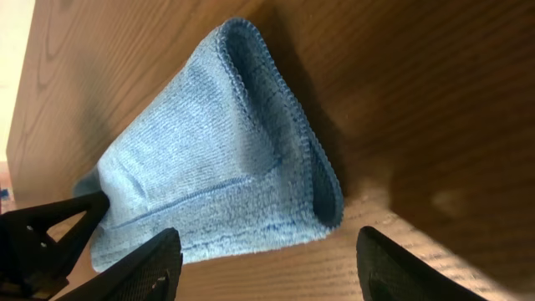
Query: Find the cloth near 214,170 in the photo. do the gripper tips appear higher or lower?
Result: lower
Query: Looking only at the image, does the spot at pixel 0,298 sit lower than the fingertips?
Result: yes
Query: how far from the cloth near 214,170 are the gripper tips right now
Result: 0.070 m
